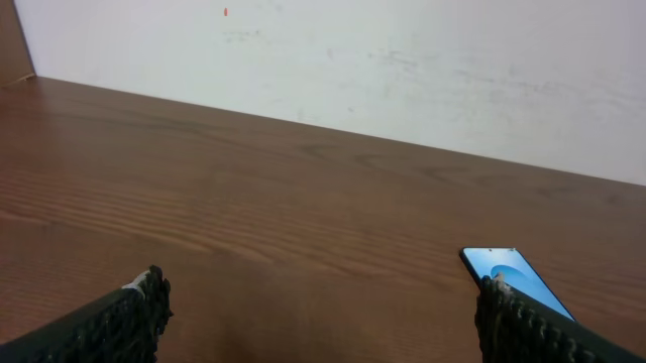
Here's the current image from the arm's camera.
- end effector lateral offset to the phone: 7.0 inches to the right
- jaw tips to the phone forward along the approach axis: 8.3 inches
